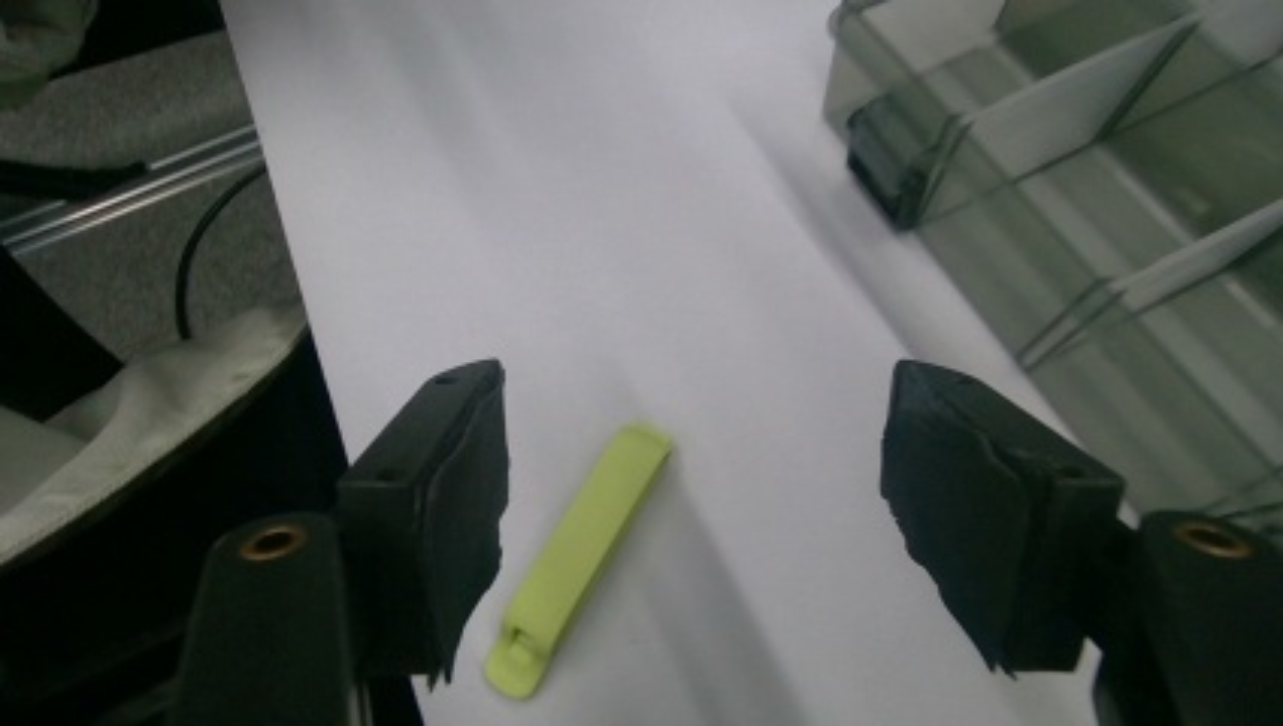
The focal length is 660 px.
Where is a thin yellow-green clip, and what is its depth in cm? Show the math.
Position in the image: (555, 591)
Opposite edges: (500, 687), (648, 426)
Size in the image = √((648 - 500)² + (687 - 426)²) = 300 px
Real size ≈ 6.7 cm
Depth = focal length · real size / size in the image = 660 · 6.7 / 300 = 14.7 cm
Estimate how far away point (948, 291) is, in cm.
17.5
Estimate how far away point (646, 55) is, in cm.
21.9
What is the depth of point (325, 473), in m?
0.261
